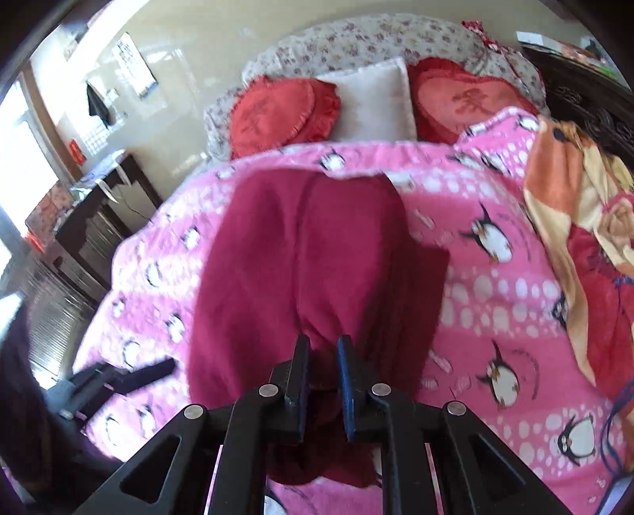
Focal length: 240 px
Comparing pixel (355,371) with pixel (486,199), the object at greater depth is pixel (486,199).
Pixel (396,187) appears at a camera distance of 23 centimetres.
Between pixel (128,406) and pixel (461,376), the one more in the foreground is pixel (461,376).
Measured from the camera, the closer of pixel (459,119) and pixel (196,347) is pixel (196,347).
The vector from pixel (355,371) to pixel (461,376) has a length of 12 centimetres.
